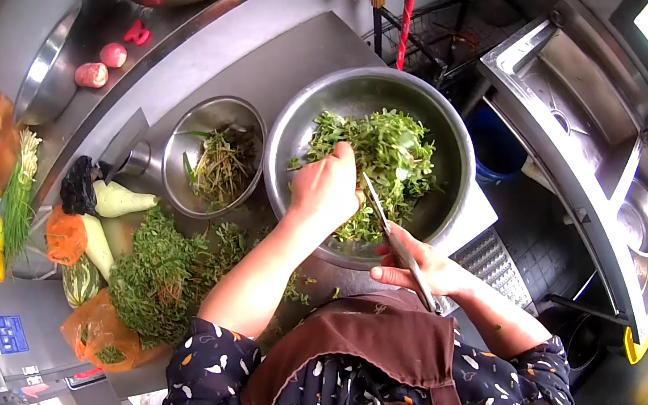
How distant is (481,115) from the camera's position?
89.1cm

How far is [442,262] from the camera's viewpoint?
30.9 cm

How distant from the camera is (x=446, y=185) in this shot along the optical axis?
1.711ft

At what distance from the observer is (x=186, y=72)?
2.075ft

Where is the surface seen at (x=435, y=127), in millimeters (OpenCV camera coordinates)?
(238, -159, 537)

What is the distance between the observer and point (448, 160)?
511mm

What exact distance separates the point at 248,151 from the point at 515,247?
1426 mm

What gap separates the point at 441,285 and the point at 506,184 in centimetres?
112.3

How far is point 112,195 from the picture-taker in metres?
0.627

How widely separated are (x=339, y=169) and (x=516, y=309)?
30.9 centimetres

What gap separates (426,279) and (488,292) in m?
0.092

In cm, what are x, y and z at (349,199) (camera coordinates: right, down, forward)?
(3.0, -0.3, 32.6)

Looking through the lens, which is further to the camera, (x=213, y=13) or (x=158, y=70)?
(x=158, y=70)

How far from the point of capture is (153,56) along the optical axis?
27.2cm

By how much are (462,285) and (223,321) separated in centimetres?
28.5

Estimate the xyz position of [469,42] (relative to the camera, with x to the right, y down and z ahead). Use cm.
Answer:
(56.8, -62.3, 82.5)

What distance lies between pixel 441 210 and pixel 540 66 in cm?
88.1

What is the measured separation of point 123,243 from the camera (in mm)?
735

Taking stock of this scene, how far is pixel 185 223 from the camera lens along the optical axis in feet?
2.260
